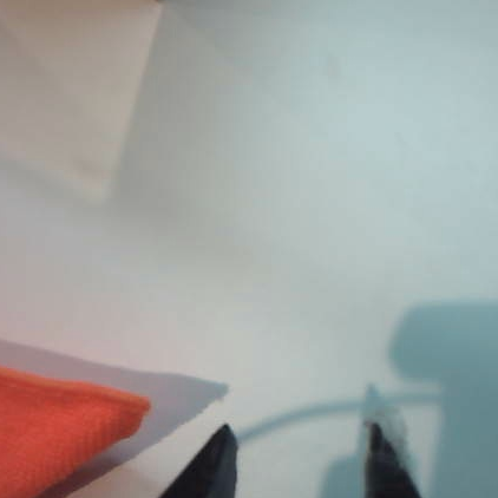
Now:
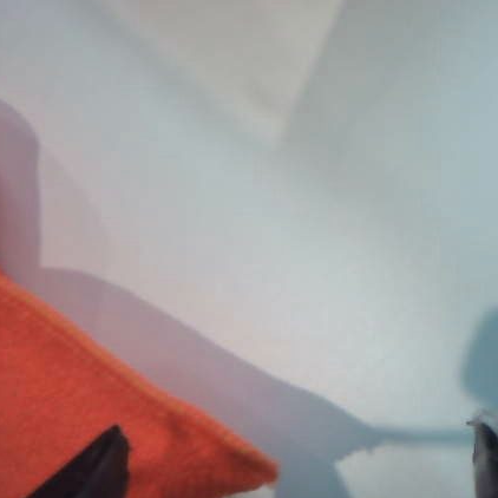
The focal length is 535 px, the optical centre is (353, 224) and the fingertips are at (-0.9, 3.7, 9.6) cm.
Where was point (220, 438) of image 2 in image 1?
[104, 395]
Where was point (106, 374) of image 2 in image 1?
[8, 383]
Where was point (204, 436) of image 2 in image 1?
[94, 398]
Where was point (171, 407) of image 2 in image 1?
[66, 388]
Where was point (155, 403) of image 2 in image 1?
[52, 389]
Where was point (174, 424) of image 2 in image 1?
[68, 398]
